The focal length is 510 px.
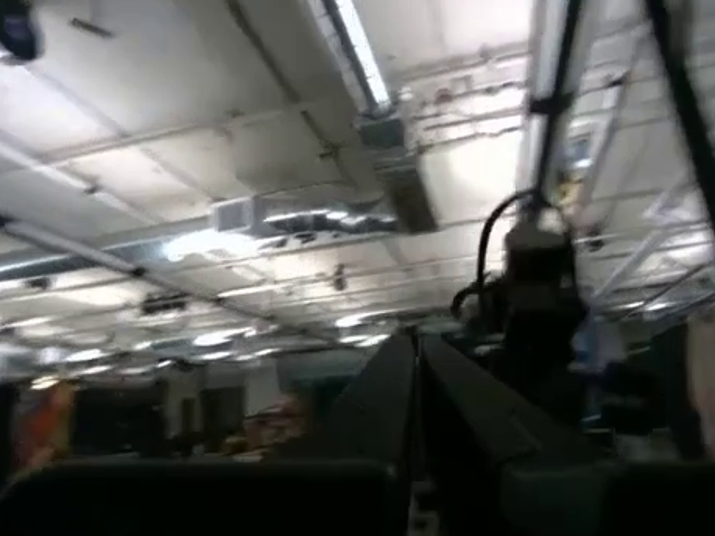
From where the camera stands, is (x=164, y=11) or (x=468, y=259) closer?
(x=164, y=11)

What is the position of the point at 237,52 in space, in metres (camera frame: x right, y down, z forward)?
(-0.577, -1.039, 2.437)

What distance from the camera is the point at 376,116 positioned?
2.56m

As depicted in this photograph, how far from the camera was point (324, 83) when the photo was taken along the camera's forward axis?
2675 mm

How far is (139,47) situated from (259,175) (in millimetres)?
1212

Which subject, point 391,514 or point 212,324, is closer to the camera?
point 391,514

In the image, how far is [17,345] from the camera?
15.298 ft

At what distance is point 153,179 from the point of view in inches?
133.31

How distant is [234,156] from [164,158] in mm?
429

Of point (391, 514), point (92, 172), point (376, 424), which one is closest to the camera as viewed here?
point (391, 514)

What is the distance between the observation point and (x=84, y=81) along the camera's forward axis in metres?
2.53

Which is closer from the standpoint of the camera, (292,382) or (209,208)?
(209,208)

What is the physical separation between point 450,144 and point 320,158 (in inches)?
33.59

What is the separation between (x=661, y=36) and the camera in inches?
30.30

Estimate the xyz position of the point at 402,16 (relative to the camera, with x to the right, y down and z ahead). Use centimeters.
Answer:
(20.4, -113.8, 227.0)

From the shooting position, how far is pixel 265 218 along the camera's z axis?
3615mm

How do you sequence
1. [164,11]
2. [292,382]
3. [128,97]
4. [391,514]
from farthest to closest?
[292,382] > [128,97] > [164,11] > [391,514]

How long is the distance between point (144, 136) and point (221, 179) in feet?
2.08

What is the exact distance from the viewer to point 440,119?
9.688 ft

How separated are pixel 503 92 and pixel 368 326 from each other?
2.86 metres

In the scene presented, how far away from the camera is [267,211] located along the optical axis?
3.63 metres

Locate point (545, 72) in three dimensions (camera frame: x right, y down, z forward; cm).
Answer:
(72.1, -74.8, 190.4)

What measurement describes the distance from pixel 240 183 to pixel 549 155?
81.71 inches
